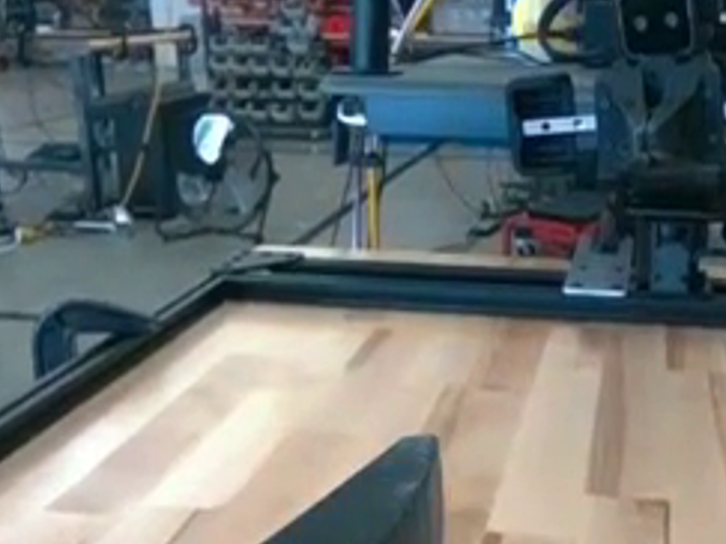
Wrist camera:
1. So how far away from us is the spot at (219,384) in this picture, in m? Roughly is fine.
~0.5 m
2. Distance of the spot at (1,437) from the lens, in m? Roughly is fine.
~0.5 m
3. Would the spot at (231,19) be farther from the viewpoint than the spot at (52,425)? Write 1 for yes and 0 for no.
1
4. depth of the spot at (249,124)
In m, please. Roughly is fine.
~3.6 m
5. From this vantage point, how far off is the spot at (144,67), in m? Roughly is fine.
~3.7 m
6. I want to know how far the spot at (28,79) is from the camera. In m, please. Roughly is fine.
~4.2 m
